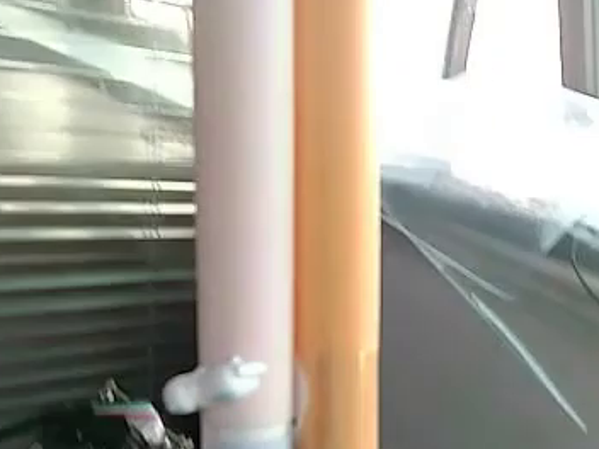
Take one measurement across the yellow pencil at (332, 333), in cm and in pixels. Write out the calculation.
True size ≈ 1.2 cm
Opposite edges: (294, 333), (378, 333)
Size in the image = 378 − 294 = 84 px
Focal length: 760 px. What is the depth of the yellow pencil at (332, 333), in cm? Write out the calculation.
Distance = focal length × true size / size in the image = 760 × 1.2 / 84 = 10.9 cm
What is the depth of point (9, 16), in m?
0.599
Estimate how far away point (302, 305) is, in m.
0.101
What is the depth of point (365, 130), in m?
0.099
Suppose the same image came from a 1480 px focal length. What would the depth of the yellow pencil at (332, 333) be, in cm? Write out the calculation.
Distance = focal length × true size / size in the image = 1480 × 1.2 / 84 = 21.1 cm
